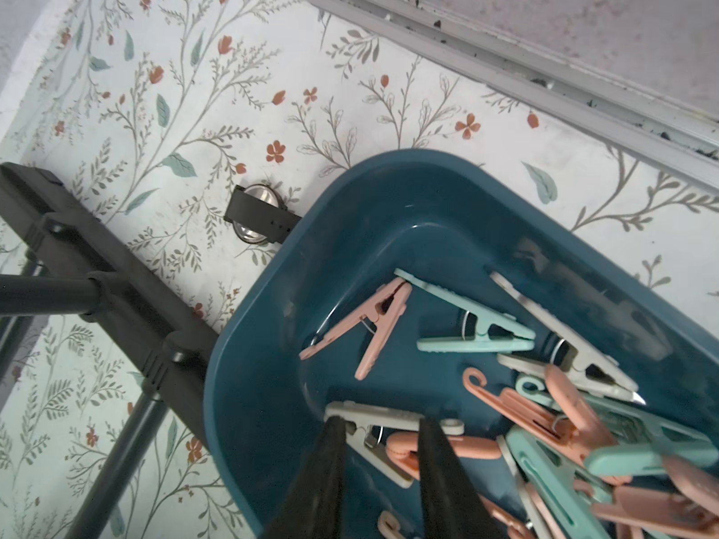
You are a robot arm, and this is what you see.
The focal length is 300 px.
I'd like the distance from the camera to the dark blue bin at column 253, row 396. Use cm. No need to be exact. 16 centimetres
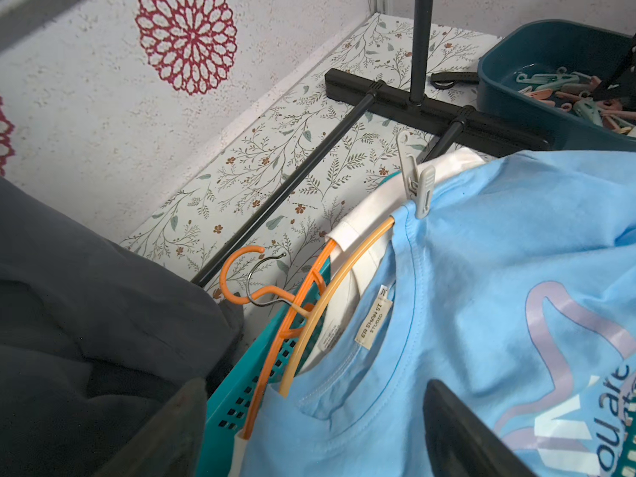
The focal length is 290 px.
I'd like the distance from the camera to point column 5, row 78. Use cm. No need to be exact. 34 centimetres
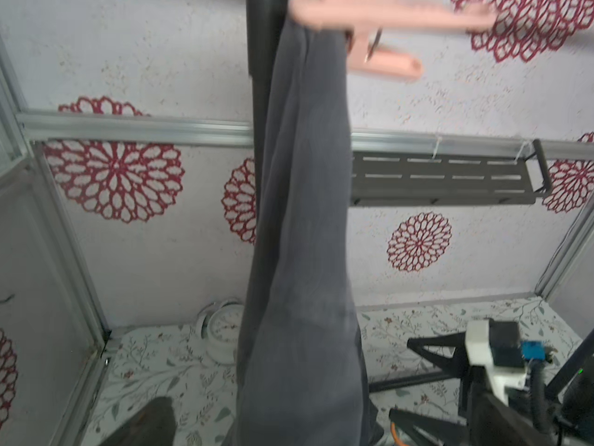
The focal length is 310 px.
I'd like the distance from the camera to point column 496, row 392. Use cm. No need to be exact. 25 centimetres
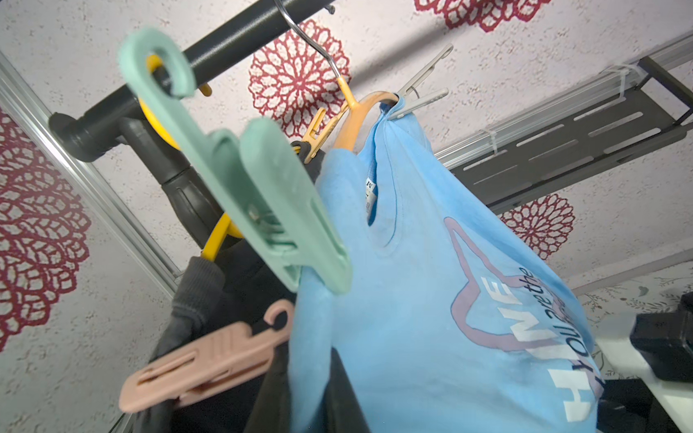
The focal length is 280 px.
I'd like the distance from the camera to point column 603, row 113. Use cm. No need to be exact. 48 centimetres
